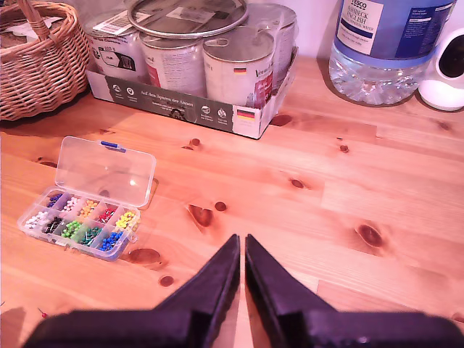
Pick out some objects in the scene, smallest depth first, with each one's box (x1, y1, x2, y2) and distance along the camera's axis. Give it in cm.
- clear plastic organizer box: [17, 136, 156, 260]; 39.3 cm
- tin can: [203, 27, 274, 108]; 42.2 cm
- tin can: [140, 33, 206, 97]; 46.1 cm
- large plastic water bottle: [329, 0, 457, 105]; 46.4 cm
- cardboard tray: [86, 47, 298, 139]; 47.0 cm
- tin can: [83, 11, 148, 83]; 48.6 cm
- tin can: [245, 4, 297, 90]; 49.0 cm
- wicker basket: [0, 0, 89, 120]; 49.1 cm
- white camera: [419, 28, 464, 111]; 51.3 cm

